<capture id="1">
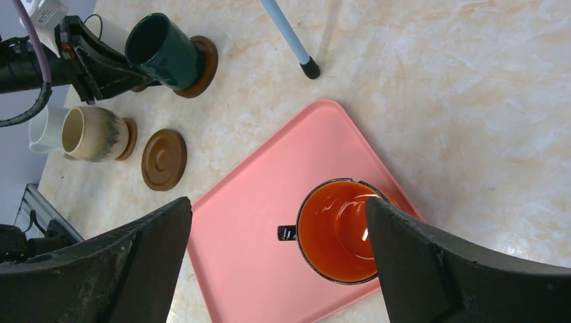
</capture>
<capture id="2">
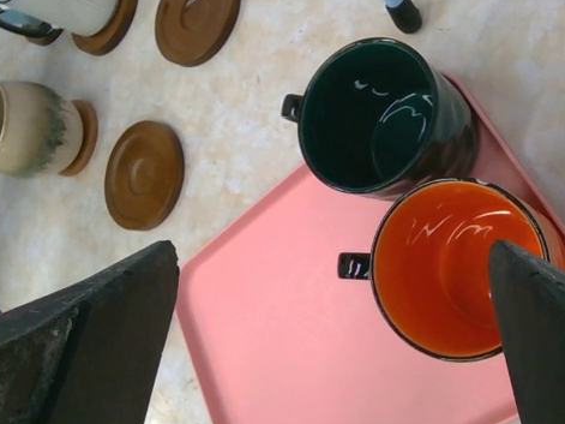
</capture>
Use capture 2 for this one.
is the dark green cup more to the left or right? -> Right.
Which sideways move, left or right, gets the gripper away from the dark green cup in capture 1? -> Right.
